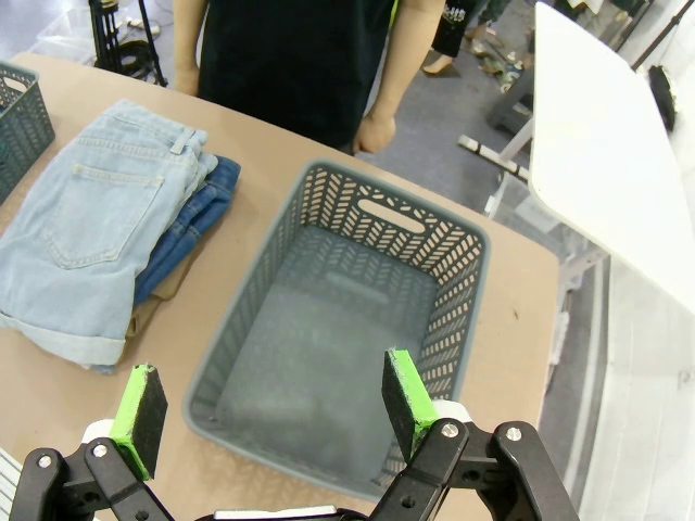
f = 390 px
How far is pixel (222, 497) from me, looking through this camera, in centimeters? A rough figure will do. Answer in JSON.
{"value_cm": 36}
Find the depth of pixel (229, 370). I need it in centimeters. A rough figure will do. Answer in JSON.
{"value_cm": 40}
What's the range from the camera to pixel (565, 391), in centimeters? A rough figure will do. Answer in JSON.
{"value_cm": 148}
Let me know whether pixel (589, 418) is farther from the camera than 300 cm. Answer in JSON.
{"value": false}
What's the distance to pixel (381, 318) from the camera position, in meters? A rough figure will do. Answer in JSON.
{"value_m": 0.48}
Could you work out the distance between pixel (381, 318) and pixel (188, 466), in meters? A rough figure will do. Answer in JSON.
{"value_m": 0.29}
